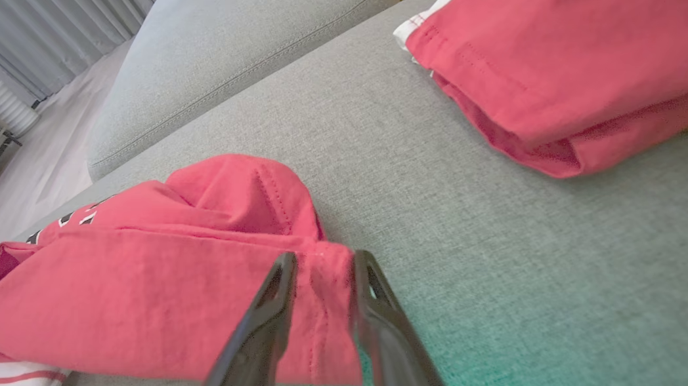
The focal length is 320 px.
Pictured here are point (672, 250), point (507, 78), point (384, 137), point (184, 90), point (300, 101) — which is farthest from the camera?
point (184, 90)

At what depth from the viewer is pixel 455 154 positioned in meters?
0.157

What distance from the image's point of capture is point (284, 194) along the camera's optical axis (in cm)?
12.7

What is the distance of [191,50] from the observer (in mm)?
504

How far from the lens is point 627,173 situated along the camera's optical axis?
125mm

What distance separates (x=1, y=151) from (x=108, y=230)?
354.6 cm

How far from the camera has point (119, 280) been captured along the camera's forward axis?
11.9 centimetres

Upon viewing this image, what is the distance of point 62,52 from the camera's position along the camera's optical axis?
9.469 ft

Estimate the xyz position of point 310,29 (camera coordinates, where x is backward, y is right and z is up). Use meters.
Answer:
(-0.446, -0.044, 0.211)

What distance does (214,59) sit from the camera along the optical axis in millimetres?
467

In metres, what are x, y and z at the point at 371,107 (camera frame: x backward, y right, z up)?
(-0.203, 0.016, 0.051)

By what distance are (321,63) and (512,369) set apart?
0.258 meters

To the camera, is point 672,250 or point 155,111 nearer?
point 672,250

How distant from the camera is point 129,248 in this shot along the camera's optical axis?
0.119 meters

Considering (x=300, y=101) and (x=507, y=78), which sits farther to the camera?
(x=300, y=101)

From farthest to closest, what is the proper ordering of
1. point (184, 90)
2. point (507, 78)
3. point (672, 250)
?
point (184, 90) → point (507, 78) → point (672, 250)

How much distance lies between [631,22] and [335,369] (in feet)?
0.529

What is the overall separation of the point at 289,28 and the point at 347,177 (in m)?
0.360

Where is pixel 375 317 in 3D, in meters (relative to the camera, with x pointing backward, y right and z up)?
(-0.071, 0.007, -0.028)

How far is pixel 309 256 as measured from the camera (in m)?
0.098

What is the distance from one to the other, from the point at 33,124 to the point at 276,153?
3467 millimetres

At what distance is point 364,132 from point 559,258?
0.372 feet

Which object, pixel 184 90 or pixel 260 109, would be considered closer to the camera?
pixel 260 109
